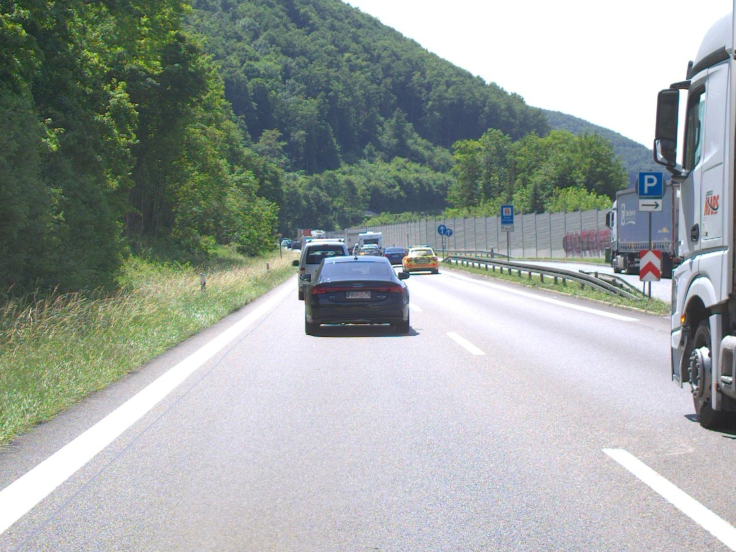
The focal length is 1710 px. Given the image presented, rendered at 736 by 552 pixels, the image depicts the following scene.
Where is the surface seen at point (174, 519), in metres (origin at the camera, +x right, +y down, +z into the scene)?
(-1.10, 1.38, 9.74)

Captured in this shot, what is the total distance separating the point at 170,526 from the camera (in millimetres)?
9427

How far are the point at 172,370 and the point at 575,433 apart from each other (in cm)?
809

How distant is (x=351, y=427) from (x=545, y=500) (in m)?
4.55

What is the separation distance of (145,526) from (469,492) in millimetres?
2344

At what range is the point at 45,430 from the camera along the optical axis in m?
14.3

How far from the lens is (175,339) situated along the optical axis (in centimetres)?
2614

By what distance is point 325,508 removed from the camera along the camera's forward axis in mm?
10076

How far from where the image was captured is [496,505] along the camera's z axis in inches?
407

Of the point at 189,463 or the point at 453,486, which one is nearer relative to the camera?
the point at 453,486

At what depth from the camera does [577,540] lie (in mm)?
9078

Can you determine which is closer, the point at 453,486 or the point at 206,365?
the point at 453,486

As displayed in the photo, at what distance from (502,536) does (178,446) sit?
4584mm

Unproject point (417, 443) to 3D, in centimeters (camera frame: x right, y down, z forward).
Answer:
(39, 130, 1346)

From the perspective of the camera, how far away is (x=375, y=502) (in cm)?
1040

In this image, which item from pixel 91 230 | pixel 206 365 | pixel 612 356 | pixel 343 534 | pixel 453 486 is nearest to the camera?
pixel 343 534

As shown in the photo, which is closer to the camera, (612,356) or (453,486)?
(453,486)

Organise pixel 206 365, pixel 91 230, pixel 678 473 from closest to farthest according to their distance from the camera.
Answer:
pixel 678 473, pixel 206 365, pixel 91 230

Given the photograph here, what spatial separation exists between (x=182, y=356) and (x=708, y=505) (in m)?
14.6

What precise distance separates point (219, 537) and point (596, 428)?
6284 millimetres

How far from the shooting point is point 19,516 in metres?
9.74

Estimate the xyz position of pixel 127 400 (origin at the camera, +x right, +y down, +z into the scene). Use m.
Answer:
(-2.42, 1.25, 17.26)

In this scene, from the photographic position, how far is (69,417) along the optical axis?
1532 centimetres
